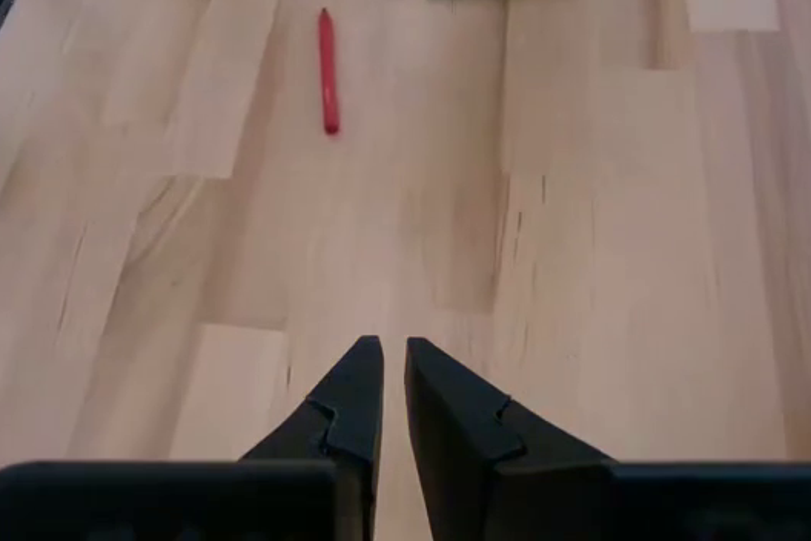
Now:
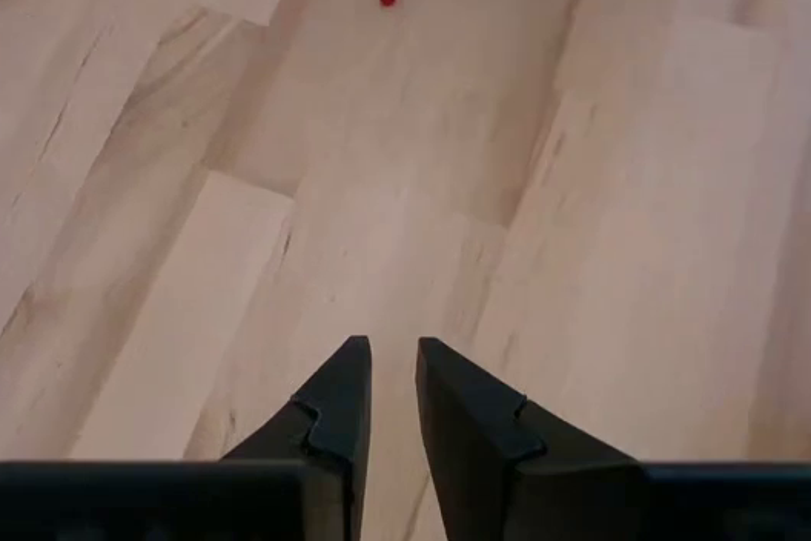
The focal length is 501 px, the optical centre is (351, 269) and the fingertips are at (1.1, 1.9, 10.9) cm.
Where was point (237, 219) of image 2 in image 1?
[237, 363]
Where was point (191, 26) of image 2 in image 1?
[163, 196]
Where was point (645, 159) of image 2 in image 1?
[605, 213]
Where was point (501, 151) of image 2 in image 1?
[466, 241]
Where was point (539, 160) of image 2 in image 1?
[504, 240]
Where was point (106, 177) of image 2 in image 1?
[115, 348]
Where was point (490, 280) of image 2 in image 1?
[488, 366]
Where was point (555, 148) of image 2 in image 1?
[517, 224]
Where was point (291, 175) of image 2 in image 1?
[278, 311]
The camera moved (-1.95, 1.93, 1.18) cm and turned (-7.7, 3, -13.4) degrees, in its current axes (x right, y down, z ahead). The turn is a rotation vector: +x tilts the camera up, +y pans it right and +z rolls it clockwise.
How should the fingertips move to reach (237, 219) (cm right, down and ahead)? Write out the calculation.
Match in image 1: (237, 363)
Lens distortion: small
With the camera's turn undone = (237, 363) rotated by (7.7, -3, 13.4) degrees = (200, 264)
Shift in y = 264 - 219 = 45 px
Pixels from centre = 264 - 269 = -5 px
Depth = (focal length * move down - pixels from centre * move ahead) / shift = (501 * 1.93 - (-5) * 1.18) / 45 = (966.93 - (-5.9)) / 45 = 972.83 / 45 = 21.6 cm
Right of the camera = (x - centre x) * depth / focal length = (237 - 351) * 21.6 / 501 = -4.9 cm
Down from the camera = (y - centre y) * depth / focal length = (219 - 269) * 21.6 / 501 = -2.2 cm
Offset = (right, down, depth) - fingertips = (-4.9, -2.2, 21.6) - (1.1, 1.9, 10.9) = (-6.0, -4.1, 10.7) cm
Would closing now pinch that exact spot? no
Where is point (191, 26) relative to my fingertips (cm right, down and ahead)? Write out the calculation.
Match in image 1: (163, 196)
Lens distortion: small
With the camera's turn undone = (163, 196) rotated by (7.7, -3, 13.4) degrees = (157, 76)
Shift in y = 76 - 26 = 50 px
Pixels from centre = 76 - 269 = -193 px
Depth = (focal length * move down - pixels from centre * move ahead) / shift = (501 * 1.93 - (-193) * 1.18) / 50 = (966.93 - (-227.74)) / 50 = 1194.67 / 50 = 23.9 cm
Right of the camera = (x - centre x) * depth / focal length = (191 - 351) * 23.9 / 501 = -7.6 cm
Down from the camera = (y - centre y) * depth / focal length = (26 - 269) * 23.9 / 501 = -11.6 cm
Offset = (right, down, depth) - fingertips = (-7.6, -11.6, 23.9) - (1.1, 1.9, 10.9) = (-8.7, -13.5, 13.0) cm
Would closing now pinch that exact spot? no
